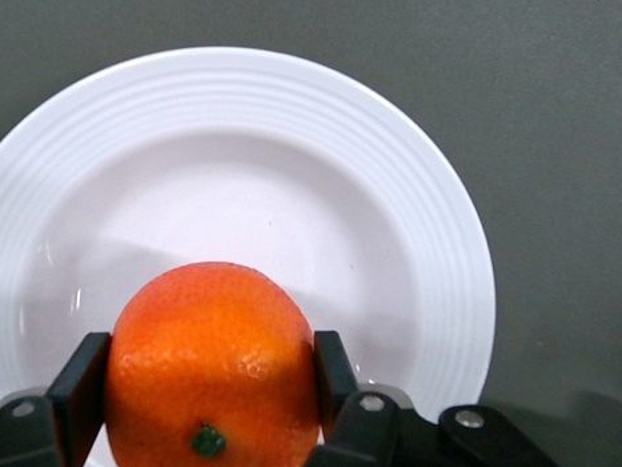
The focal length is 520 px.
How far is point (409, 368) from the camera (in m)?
0.22
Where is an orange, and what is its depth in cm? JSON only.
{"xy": [211, 396], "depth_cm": 13.1}
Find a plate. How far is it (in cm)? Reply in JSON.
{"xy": [259, 159], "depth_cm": 20.9}
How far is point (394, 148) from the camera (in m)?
0.20
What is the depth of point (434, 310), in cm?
21.3
